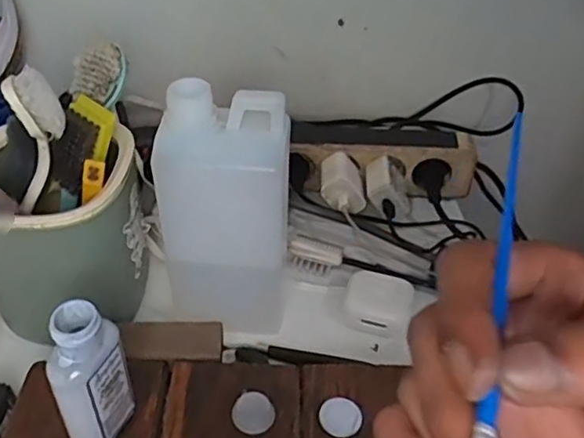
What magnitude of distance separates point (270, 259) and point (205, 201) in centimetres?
6.7

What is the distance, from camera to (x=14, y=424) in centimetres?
40.6

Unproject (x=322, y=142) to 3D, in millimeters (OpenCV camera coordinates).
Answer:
(30, -75, 610)

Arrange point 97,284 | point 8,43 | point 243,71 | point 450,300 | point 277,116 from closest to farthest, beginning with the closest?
1. point 450,300
2. point 277,116
3. point 97,284
4. point 8,43
5. point 243,71

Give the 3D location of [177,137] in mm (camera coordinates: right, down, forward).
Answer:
(-73, -52, 397)

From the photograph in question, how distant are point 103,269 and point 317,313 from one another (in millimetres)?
177

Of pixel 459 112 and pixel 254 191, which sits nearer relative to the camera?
pixel 254 191

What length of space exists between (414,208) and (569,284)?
0.42 m

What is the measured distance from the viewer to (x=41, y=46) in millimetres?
662

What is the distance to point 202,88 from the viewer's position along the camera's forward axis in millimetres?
397

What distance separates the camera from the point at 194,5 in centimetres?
65.1

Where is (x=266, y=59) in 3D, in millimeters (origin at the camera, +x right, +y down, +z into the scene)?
(-29, -178, 689)

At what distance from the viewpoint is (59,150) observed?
0.43 m

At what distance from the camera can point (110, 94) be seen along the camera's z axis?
1.517ft

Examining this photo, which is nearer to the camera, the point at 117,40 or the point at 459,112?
the point at 117,40

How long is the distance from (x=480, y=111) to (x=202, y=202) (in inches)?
17.47

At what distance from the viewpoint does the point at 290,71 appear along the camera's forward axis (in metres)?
0.70

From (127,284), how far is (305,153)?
22.8cm

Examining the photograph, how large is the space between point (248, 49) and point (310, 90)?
3.70 inches

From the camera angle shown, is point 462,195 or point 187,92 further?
point 462,195

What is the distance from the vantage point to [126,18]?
0.66 m

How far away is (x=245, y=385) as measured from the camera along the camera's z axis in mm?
434

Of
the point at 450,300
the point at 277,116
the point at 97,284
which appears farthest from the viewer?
the point at 97,284
